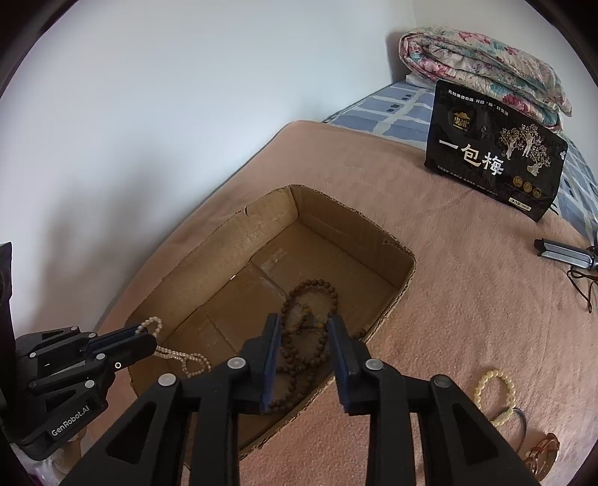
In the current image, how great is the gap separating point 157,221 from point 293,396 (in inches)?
13.19

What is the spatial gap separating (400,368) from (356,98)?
739mm

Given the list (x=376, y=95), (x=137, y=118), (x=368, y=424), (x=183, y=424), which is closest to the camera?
(x=183, y=424)

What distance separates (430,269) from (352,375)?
208 mm

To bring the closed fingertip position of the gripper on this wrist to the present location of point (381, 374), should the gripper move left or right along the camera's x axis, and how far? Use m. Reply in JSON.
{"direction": "right", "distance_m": 0.024}

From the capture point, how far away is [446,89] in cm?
21.0

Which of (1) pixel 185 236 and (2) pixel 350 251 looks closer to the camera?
(2) pixel 350 251

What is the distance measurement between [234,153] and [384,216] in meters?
0.294

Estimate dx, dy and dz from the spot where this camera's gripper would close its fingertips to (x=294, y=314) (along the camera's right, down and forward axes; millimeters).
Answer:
(-7, 18, 95)

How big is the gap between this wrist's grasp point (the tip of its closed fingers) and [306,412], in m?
0.112

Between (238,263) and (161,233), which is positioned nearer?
(238,263)

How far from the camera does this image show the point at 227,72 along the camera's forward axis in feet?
0.924

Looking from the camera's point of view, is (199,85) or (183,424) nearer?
(183,424)

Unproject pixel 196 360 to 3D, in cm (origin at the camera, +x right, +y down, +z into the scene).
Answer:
(-11.0, 10.7, 20.9)

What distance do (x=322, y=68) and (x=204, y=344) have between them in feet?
2.037

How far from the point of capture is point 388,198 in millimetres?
296

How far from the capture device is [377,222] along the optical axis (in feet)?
0.907

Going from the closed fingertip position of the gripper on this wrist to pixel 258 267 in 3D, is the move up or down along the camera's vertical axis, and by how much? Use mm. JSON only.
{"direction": "up", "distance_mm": 27}

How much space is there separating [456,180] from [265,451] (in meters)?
0.441

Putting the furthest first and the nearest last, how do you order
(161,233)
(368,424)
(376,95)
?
(376,95) → (161,233) → (368,424)

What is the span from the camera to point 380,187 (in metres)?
0.310

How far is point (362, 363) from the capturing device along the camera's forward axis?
7.2 cm

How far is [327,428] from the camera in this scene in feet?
0.536

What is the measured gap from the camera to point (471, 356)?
6.52 inches

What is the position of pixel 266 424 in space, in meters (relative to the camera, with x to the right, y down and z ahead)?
(-0.031, 0.149, 0.168)

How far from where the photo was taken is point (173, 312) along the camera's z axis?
22.7 cm

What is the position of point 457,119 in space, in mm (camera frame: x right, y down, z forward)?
(228, -204, 228)
